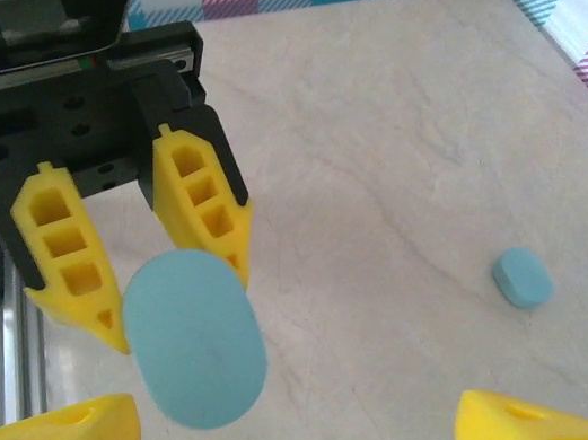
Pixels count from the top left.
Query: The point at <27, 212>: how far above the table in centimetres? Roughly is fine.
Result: It's 28cm up.
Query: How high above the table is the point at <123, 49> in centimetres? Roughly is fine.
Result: It's 29cm up.
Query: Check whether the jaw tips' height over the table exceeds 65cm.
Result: nope
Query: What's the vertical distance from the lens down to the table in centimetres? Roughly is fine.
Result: The camera is at 40cm.
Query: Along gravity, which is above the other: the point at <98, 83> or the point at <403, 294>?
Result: The point at <98, 83> is higher.
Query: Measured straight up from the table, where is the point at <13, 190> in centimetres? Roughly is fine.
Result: Its height is 29cm.
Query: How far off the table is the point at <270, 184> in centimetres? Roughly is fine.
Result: It's 0cm up.
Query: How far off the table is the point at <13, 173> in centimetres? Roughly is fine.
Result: Its height is 29cm.
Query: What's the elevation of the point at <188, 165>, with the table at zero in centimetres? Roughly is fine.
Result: It's 27cm up.
